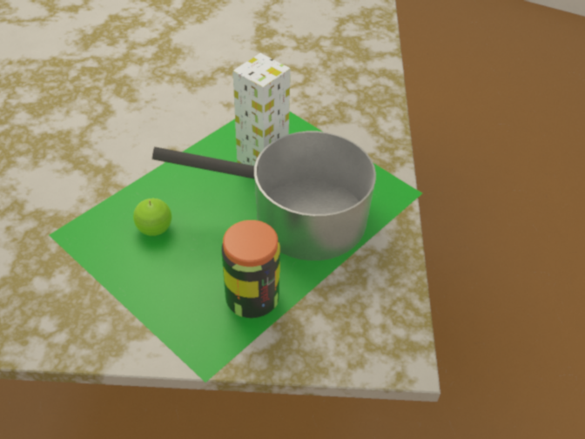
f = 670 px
* **less depth (the jar at pixel column 251, row 268 vs the box at pixel column 260, row 105):** the jar
* **less depth (the spot at column 4, row 135 vs the spot at column 170, row 219):** the spot at column 170, row 219
* **less depth (the pot at pixel column 303, row 187 vs the spot at column 191, row 390):** the pot at pixel column 303, row 187
